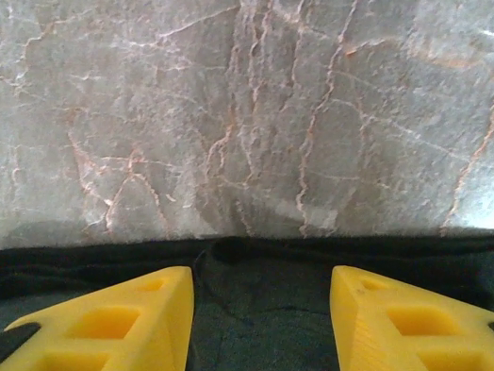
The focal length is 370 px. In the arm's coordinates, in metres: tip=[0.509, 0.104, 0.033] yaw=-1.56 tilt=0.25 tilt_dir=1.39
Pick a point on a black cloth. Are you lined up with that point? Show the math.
Black cloth: at (261, 319)
Spot straight below the gripper: (267, 266)
Gap right in the picture ≈ -0.001 m
Gap up in the picture ≈ -0.017 m
Picture right, in the arm's axes = (cos(yaw), sin(yaw)) = (cos(-1.56), sin(-1.56)) = (0.011, -1.000)
Picture up, in the arm's axes = (-sin(yaw), cos(yaw)) = (1.000, 0.011)
Move = gap right × picture right + gap up × picture up = -0.001 × (0.011, -1.000) + (-0.017) × (1.000, 0.011) = (-0.017, 0.001) m
Target = tip + move = (0.509, 0.104) + (-0.017, 0.001) = (0.492, 0.105) m
Length of the move = √((-0.017)² + 0.001²) = 0.017 m
Lined up (within 0.02 m)? 0.017 < 0.02, so yes
